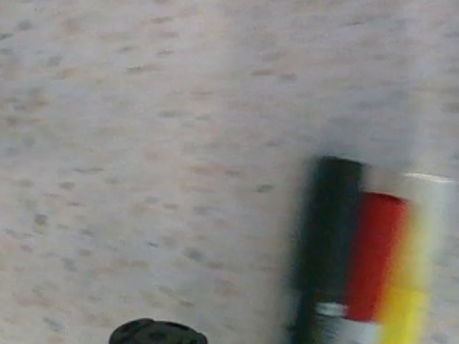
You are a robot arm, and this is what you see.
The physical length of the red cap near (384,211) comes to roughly 38 mm.
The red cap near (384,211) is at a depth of 164 mm.
